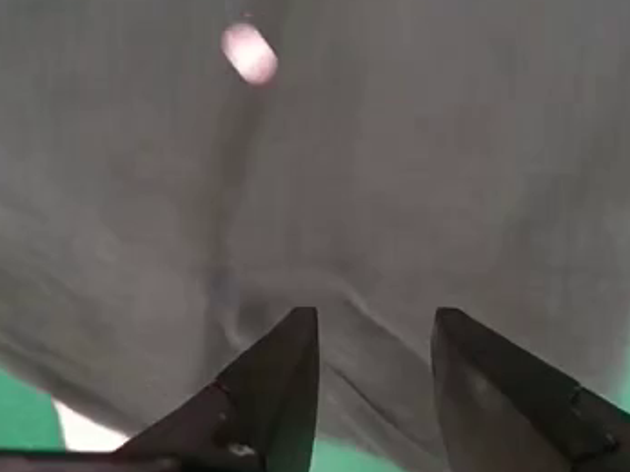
### I'm wondering how far the spot at (77, 267) is from the spot at (0, 115). Answer in centimeters.
6 cm.

### I'm wondering how far the spot at (532, 171) is from the spot at (100, 316). Answer in centimeters.
15 cm.

### I'm wondering how far the spot at (451, 117) is from the spot at (24, 296). Answer in centimeters.
16 cm.

### Give the depth of the spot at (532, 171) relative to the camera. Answer in centimeters.
18 cm.

### Tell me if the spot at (77, 267) is nearer to the camera than 50 cm. (yes/no)
Yes.

